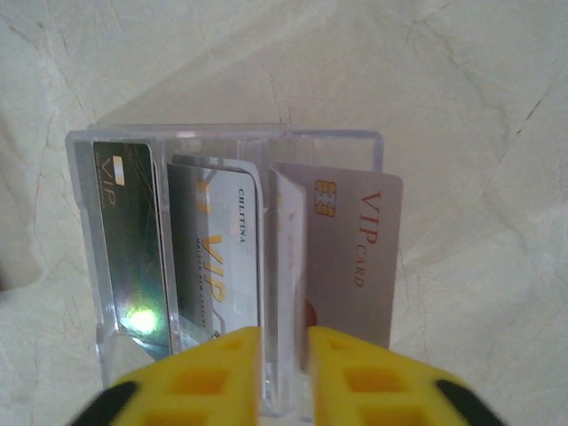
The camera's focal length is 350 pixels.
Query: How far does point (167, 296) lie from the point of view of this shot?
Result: Approximately 133 millimeters.
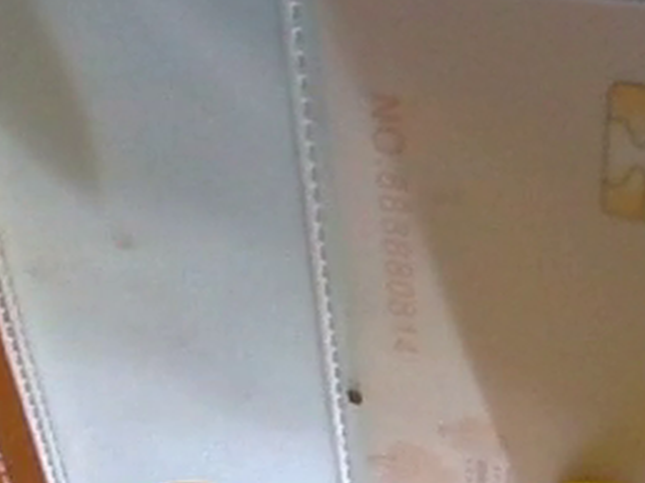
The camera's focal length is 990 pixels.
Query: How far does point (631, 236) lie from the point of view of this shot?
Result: Approximately 81 millimeters.
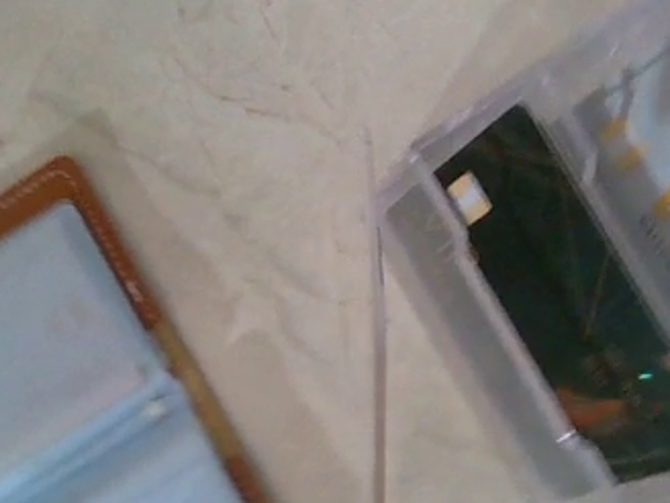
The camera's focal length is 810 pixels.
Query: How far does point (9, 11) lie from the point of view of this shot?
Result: Approximately 251 millimeters.
